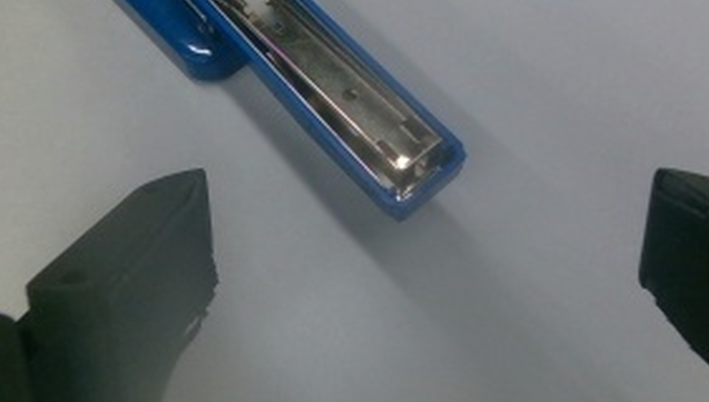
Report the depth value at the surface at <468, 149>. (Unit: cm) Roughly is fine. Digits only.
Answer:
17
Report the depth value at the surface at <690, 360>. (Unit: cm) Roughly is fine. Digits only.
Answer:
15
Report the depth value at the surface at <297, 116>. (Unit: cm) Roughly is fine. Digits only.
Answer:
15
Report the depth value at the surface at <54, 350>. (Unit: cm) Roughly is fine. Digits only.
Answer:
7
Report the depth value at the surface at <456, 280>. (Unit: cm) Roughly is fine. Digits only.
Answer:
16
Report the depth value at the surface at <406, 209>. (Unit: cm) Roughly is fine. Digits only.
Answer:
13
